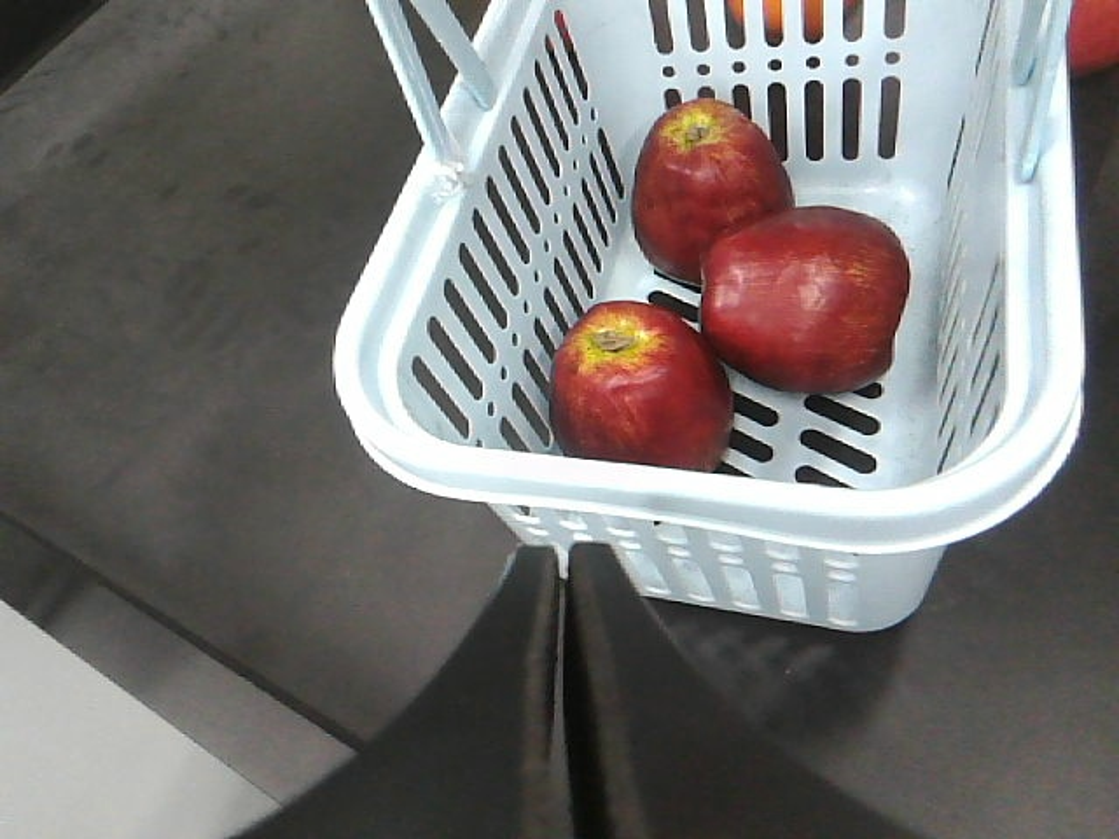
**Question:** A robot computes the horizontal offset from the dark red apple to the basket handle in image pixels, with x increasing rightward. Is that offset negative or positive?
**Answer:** positive

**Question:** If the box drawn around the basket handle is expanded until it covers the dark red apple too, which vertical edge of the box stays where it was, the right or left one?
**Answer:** right

